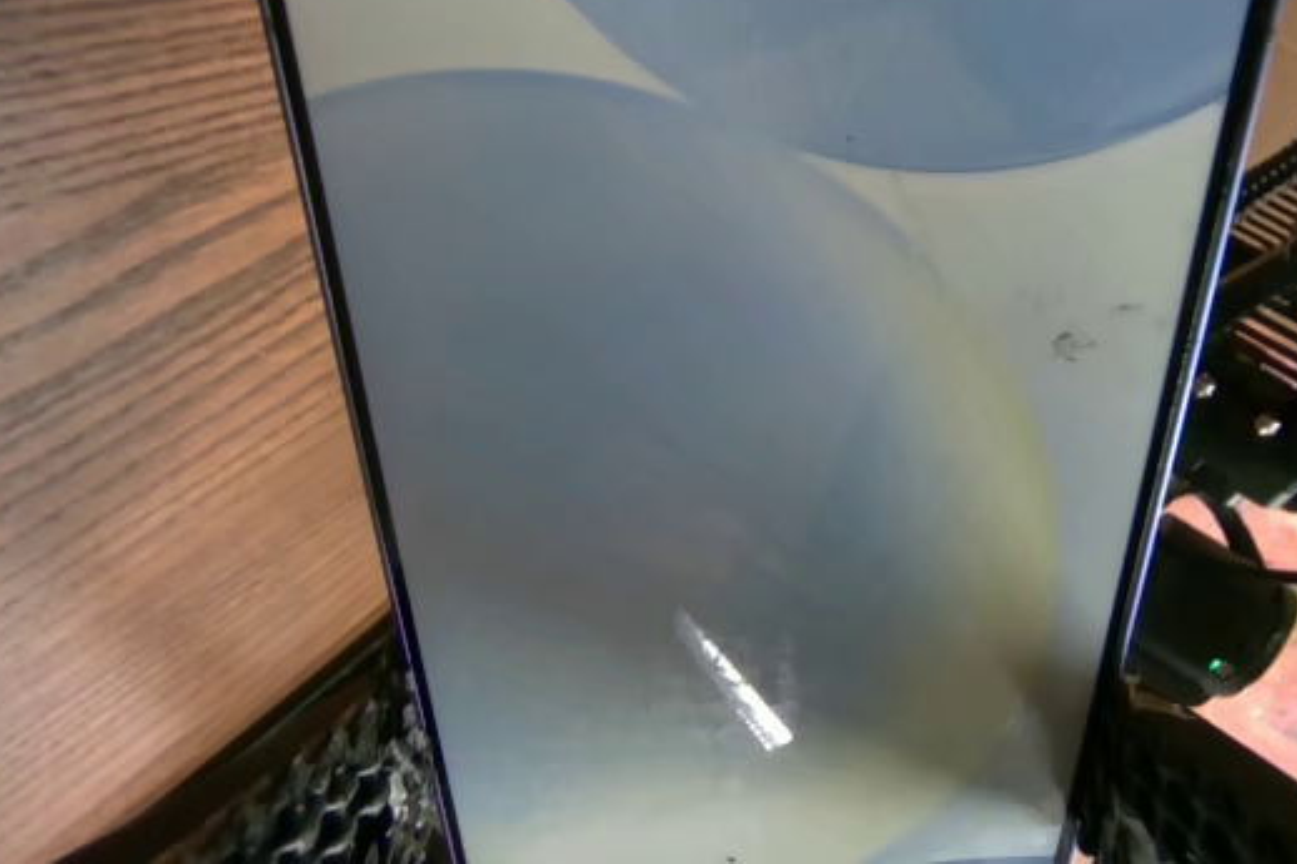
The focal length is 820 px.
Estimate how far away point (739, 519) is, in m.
0.08
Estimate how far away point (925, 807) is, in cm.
9.3
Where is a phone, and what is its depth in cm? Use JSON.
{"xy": [769, 221], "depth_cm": 6.7}
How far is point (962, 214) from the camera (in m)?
0.07
